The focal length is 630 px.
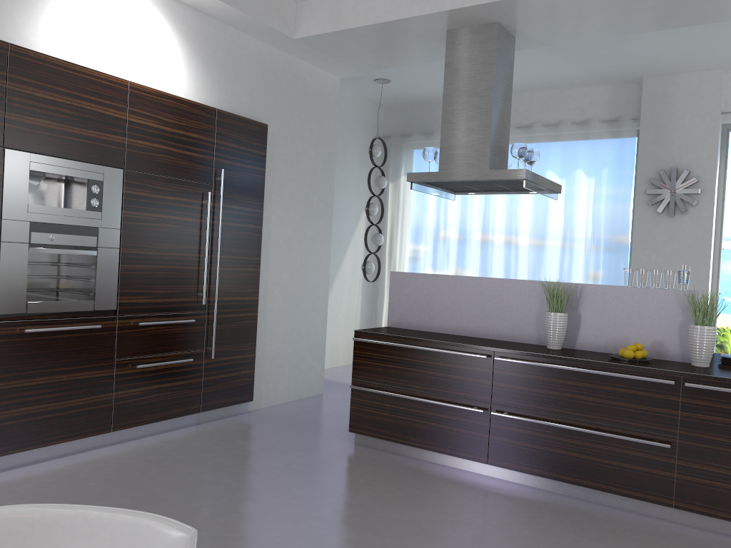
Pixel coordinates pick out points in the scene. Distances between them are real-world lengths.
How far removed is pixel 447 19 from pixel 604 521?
355 cm

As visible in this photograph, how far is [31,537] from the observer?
131cm

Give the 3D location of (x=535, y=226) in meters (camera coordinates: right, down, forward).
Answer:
(1.99, -0.56, 7.42)

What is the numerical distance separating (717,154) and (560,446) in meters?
4.11

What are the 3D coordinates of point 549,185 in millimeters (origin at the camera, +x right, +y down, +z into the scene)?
(1464, -702, 5042)

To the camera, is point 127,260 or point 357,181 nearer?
point 127,260

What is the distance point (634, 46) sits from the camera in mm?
5873

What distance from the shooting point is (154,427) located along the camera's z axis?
4694 millimetres

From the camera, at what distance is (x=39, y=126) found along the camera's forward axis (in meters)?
3.79

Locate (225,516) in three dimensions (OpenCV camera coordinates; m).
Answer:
(-0.73, 1.26, 3.29)

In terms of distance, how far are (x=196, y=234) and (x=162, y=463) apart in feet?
5.63

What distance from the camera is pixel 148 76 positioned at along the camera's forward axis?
4.48 metres

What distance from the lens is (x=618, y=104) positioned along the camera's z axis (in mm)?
7033

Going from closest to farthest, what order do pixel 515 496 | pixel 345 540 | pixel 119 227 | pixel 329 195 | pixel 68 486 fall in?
pixel 345 540, pixel 68 486, pixel 515 496, pixel 119 227, pixel 329 195

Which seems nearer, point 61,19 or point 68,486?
point 68,486

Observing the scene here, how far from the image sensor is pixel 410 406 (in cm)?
444

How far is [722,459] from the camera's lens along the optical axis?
3.40m

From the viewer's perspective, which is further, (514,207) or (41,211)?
(514,207)

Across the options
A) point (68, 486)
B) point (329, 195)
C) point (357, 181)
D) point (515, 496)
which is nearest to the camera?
point (68, 486)

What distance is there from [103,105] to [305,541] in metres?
2.99

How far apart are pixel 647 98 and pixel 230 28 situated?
4404mm

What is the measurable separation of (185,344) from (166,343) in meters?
0.18

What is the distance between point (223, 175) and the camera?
199 inches
